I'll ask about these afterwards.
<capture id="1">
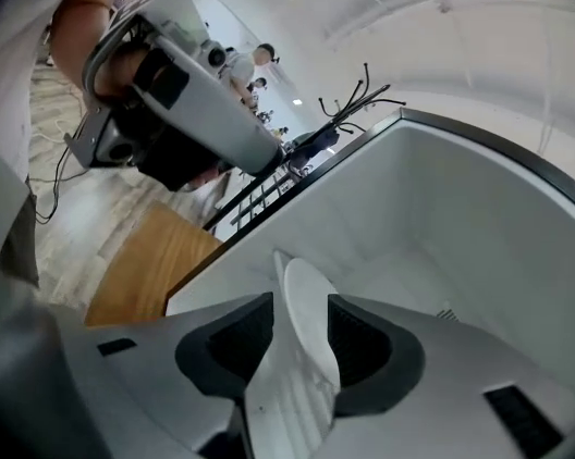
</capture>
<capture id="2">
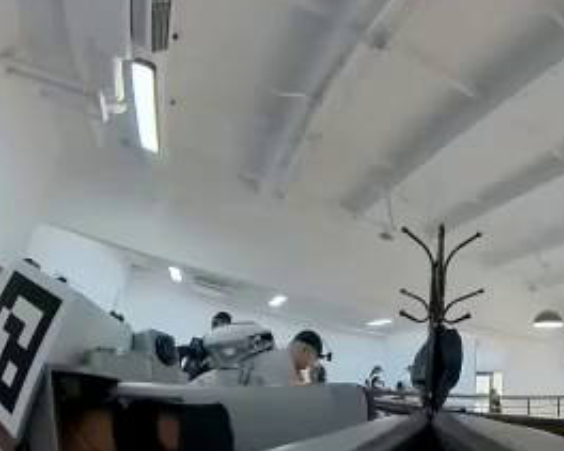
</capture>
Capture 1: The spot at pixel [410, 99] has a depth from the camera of 1.793 m.
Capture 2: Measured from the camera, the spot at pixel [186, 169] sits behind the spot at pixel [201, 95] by 1.413 m.
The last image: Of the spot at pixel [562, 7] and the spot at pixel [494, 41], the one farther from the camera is the spot at pixel [494, 41].
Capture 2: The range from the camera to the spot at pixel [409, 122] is 3.568 m.
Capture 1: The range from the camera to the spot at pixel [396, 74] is 1.537 m.
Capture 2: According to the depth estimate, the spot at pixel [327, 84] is 3.343 m from the camera.
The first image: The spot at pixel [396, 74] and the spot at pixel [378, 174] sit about 3.074 m from each other.
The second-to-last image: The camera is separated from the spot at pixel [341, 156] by 0.155 m.
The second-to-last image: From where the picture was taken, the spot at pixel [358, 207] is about 0.181 m away.
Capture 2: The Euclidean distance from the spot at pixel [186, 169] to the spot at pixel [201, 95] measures 1.641 m.
